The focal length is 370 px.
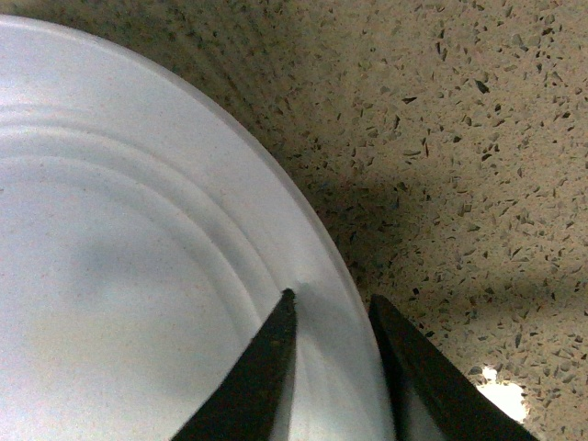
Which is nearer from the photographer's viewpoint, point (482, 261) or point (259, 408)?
point (259, 408)

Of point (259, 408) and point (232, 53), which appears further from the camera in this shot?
point (232, 53)

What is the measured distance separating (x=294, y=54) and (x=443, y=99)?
1.76 inches

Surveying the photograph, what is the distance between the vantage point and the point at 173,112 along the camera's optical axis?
0.314 ft

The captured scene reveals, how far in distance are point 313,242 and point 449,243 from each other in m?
0.04

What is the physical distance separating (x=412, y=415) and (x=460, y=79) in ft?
0.29

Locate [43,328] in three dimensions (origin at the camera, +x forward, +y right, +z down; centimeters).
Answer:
(11.4, -7.9, 3.3)

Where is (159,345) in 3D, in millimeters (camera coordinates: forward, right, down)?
(111, -41, 37)

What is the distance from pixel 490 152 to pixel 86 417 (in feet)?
0.48

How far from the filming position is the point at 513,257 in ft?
0.34

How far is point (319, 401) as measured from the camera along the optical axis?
10.0 cm

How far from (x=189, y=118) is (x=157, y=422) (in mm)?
91

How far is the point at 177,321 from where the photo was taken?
0.11 m

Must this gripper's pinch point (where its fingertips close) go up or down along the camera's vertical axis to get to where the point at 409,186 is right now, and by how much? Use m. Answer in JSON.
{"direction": "up", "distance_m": 0.034}

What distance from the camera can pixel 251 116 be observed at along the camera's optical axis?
0.357ft

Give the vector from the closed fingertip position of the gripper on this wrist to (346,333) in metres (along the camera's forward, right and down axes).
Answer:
(-0.015, 0.004, 0.003)

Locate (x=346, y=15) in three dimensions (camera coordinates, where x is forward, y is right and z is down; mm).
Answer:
(106, 15, -61)

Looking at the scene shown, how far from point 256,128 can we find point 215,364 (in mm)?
72

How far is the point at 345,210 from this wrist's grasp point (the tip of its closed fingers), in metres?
0.03

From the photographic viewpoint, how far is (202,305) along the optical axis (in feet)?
0.36

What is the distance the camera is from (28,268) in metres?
0.11

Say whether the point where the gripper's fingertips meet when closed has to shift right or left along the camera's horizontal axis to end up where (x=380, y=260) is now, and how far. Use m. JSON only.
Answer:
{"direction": "right", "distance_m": 0.018}

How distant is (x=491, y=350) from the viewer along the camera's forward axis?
0.347ft

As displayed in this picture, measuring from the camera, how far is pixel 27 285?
11.4 cm

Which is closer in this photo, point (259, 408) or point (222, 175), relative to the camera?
point (259, 408)
